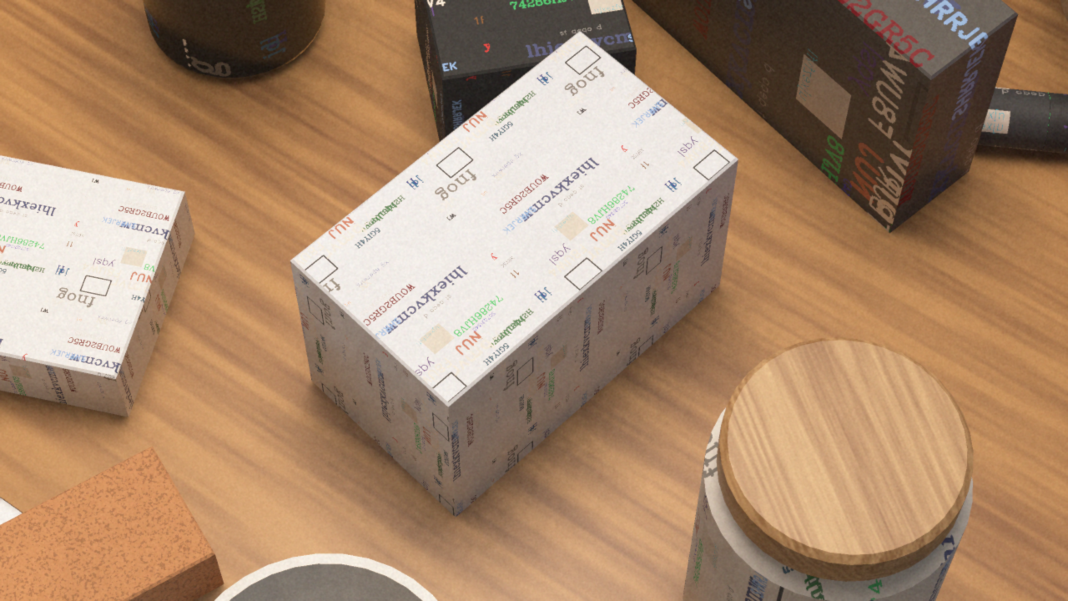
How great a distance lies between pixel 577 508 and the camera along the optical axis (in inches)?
28.16

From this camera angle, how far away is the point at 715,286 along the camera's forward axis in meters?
0.755

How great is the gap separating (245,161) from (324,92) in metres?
0.040

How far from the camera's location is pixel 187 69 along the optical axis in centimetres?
79.9

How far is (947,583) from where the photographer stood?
0.702 m

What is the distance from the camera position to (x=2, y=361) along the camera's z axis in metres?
0.715

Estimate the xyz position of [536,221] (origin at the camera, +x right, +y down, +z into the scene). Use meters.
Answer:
(0.001, -0.024, 0.678)

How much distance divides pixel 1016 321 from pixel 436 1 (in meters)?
0.226

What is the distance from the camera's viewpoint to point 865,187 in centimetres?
76.3

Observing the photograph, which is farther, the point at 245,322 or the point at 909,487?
the point at 245,322

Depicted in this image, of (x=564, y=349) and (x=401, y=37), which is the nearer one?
(x=564, y=349)

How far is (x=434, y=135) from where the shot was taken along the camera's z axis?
790 mm

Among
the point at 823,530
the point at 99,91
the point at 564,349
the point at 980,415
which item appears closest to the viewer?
the point at 823,530

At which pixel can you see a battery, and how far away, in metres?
(1026, 121), 0.771 metres

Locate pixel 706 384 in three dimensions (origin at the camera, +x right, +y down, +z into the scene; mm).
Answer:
(58, 28, 739)

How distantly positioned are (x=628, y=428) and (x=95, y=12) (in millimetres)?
261

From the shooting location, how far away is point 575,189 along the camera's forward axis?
68.4 centimetres

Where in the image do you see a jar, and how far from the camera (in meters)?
(832,481), 0.583 meters

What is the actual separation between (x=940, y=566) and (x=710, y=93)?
257 millimetres
